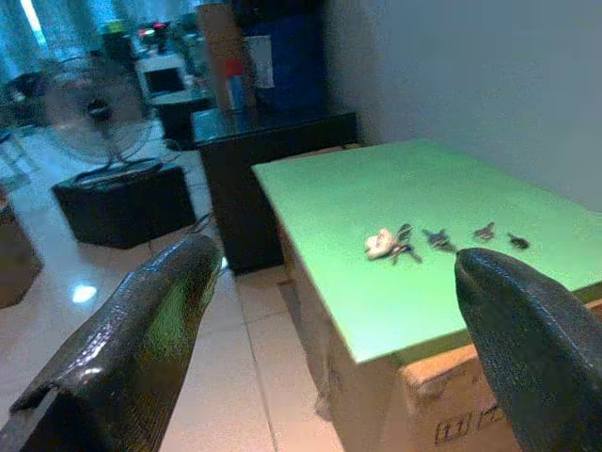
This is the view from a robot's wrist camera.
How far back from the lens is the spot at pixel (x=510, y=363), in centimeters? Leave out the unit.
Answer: 7.8
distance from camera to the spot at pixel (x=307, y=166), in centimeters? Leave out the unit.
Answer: 85.6
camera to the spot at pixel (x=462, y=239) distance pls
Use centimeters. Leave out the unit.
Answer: 54.5
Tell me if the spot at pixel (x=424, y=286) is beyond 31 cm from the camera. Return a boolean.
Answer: True
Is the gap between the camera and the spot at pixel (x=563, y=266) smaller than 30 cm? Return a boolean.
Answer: False
